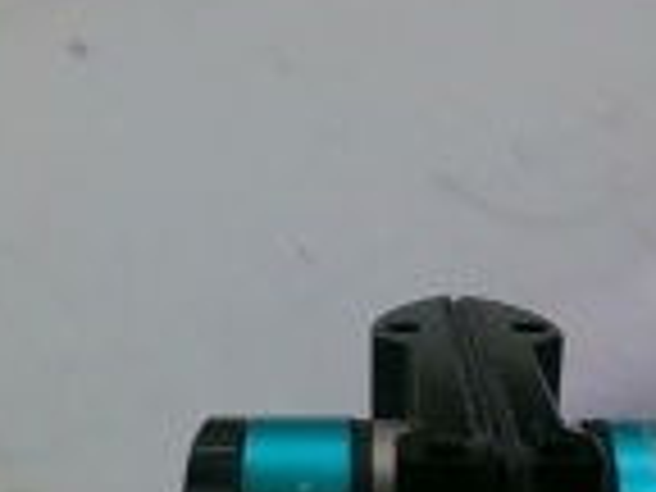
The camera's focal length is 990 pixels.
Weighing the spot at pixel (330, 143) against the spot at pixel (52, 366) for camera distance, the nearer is the spot at pixel (52, 366).
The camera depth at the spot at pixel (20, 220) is 241 mm.
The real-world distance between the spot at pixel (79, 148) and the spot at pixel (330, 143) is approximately 64 mm.
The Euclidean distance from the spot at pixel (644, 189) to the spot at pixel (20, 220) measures 154 mm.
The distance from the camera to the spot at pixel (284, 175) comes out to 252 mm.
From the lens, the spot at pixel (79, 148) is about 259 mm away.
